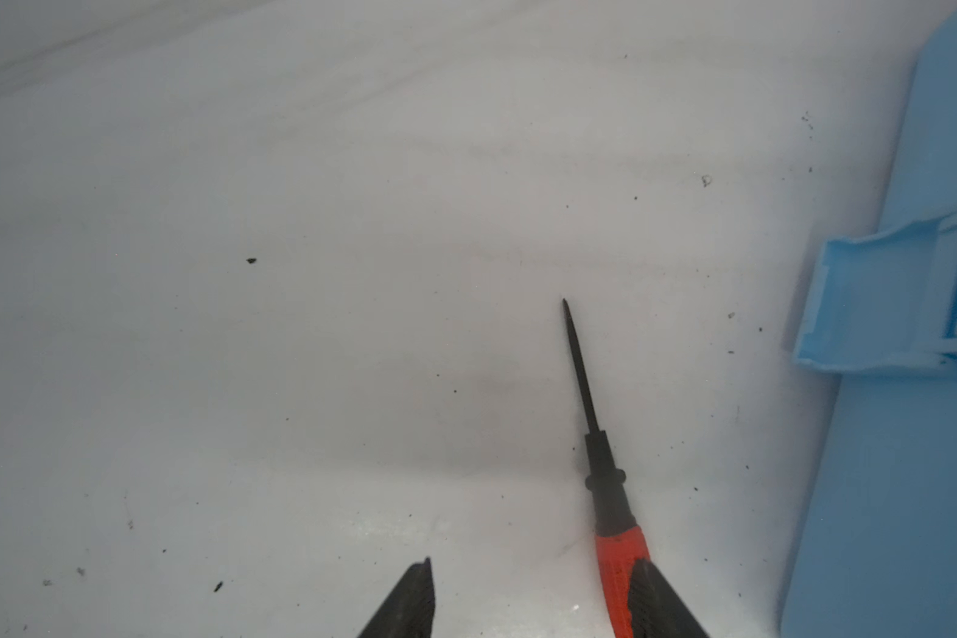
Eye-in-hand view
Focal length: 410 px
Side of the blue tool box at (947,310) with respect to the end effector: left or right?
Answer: Right.
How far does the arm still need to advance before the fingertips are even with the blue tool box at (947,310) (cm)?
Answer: 4 centimeters.
